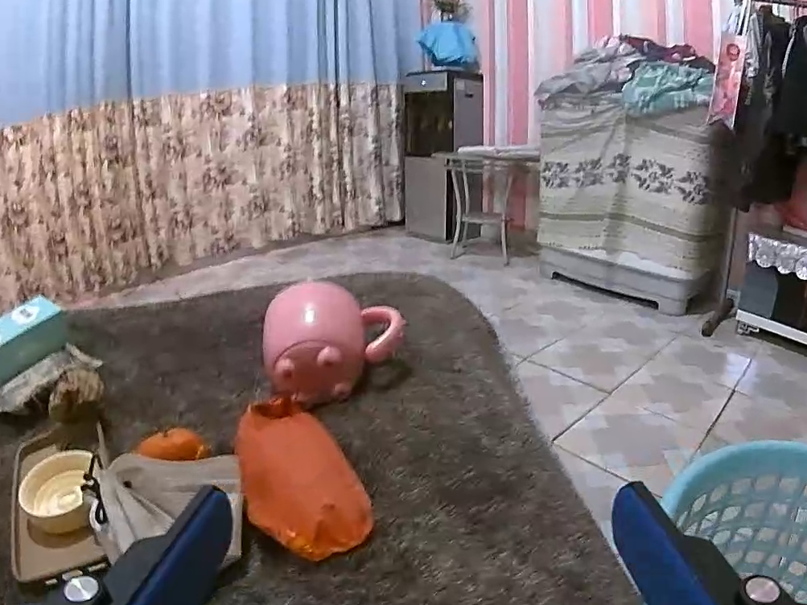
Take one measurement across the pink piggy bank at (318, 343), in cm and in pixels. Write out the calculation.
True size: about 7.8 cm
Endpoints: (264, 321), (364, 363)
Size in pixels = sqrt((364 - 264)^2 + (363 - 321)^2) = 108 px
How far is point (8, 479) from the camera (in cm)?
25.0
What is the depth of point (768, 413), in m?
1.17
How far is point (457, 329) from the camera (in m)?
0.46
